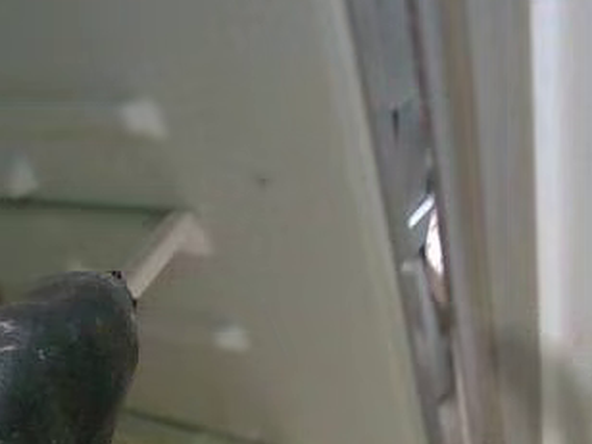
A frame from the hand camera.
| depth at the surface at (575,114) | 0.237m |
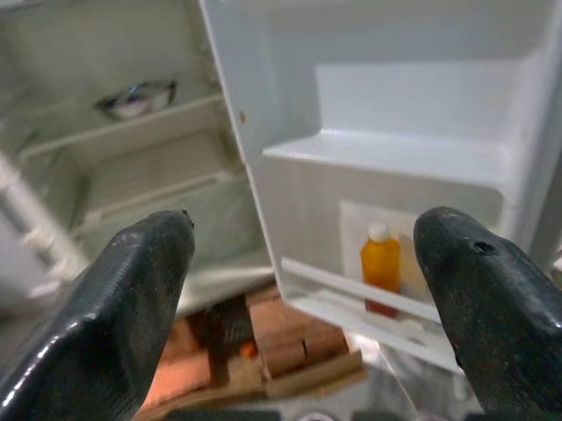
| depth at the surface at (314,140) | 0.489m |
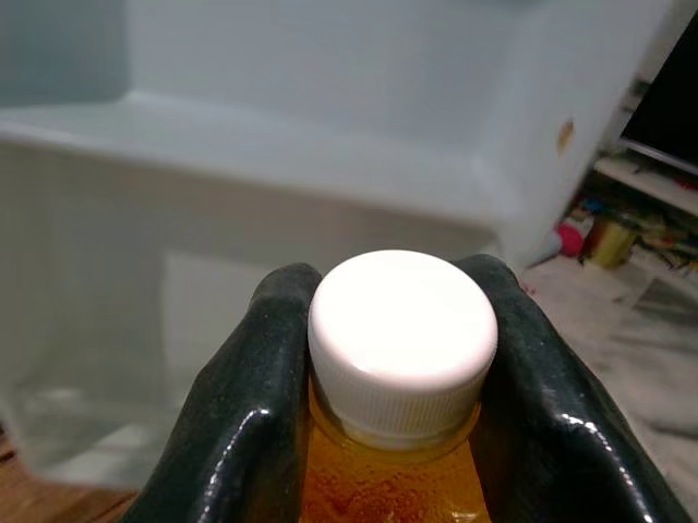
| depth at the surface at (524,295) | 0.076m |
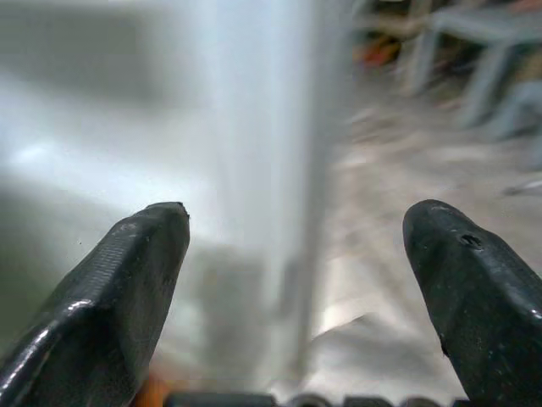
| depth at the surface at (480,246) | 0.071m |
